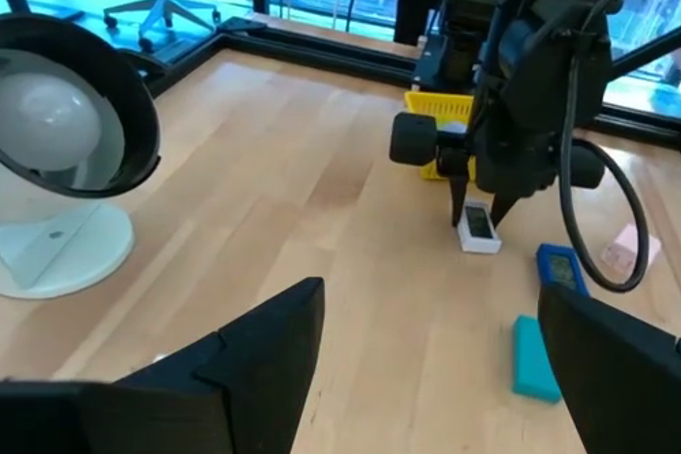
Since the small white block at [476, 235] won't move, the white lamp-like fixture must go to the right in the image to meet it.
the depth move for the small white block at [476, 235] to reach the white lamp-like fixture, relative to the camera, is closer
Toward the small white block at [476, 235], the white lamp-like fixture must move in the image in this vertical direction: down.
